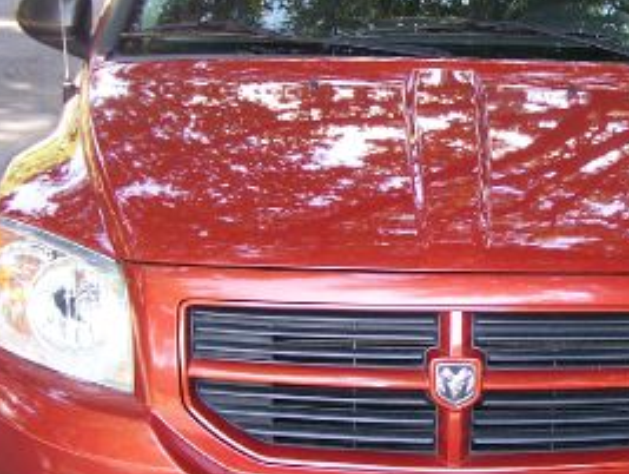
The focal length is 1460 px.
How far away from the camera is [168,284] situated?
106 inches

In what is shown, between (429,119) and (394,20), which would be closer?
(429,119)

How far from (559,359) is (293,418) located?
50 centimetres

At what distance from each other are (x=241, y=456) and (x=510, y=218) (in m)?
0.67

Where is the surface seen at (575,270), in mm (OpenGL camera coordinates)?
(477, -60, -2640)

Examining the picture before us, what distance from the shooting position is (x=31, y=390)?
2.81m

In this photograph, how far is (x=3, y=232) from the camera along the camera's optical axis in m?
3.00

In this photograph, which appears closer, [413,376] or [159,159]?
[413,376]

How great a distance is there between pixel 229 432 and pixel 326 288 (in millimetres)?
320

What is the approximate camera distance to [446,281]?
103 inches

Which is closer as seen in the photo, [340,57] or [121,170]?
[121,170]

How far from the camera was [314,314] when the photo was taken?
8.69ft

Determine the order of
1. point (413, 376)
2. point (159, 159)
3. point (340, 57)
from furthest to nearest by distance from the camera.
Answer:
point (340, 57) > point (159, 159) > point (413, 376)

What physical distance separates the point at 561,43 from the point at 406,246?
1232 millimetres

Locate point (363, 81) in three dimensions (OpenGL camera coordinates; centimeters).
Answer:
(12, 37, -347)

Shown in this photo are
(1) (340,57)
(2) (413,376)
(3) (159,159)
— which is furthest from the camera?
(1) (340,57)

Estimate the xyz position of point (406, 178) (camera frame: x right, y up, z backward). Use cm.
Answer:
(18, 12, -294)

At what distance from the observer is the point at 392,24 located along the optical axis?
3.79 metres

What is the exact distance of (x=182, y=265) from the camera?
2.71 meters

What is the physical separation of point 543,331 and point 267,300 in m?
0.50

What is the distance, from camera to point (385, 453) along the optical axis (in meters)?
2.66

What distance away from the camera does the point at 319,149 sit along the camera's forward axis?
10.2 ft

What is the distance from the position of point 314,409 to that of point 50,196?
769 millimetres
